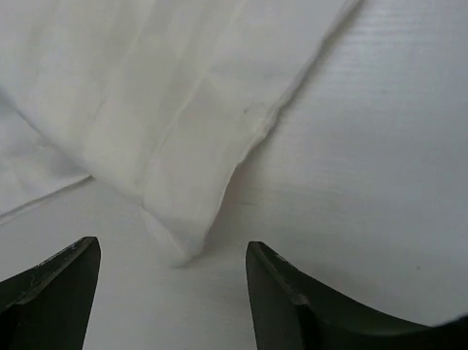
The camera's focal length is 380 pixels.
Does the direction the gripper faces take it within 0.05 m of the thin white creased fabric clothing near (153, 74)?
Yes
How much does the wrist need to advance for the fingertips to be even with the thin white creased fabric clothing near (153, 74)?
Approximately 14 cm
